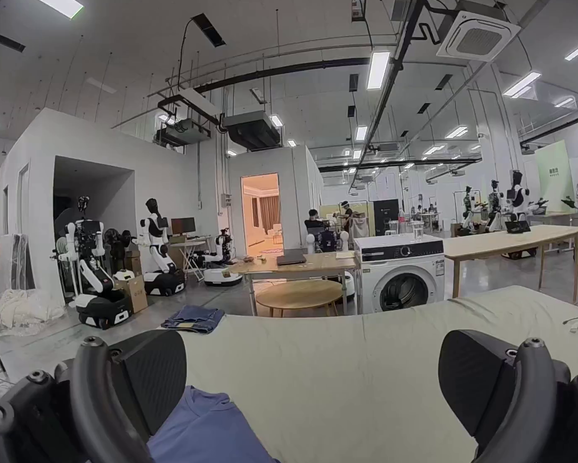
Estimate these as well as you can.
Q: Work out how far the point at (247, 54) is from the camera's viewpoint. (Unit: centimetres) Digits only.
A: 447.6
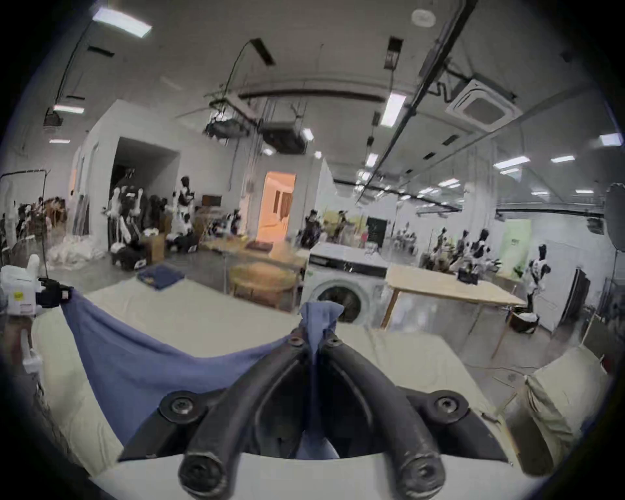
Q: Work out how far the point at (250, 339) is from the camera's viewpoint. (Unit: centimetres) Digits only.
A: 69.8
